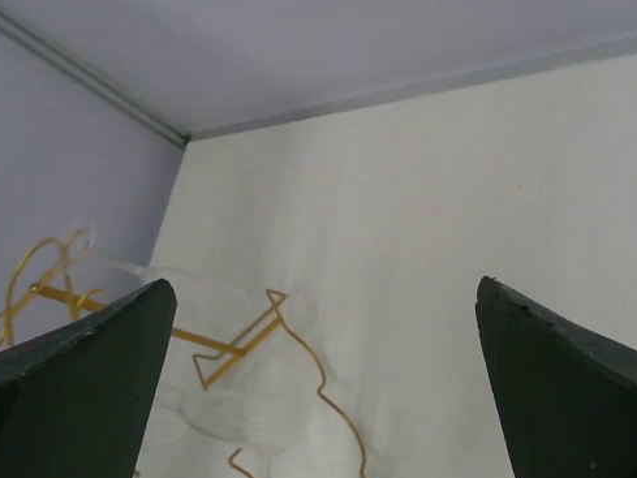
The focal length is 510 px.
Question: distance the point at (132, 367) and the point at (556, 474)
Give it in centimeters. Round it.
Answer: I get 9 centimetres.

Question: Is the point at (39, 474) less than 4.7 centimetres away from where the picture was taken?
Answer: No

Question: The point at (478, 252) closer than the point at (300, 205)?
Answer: Yes

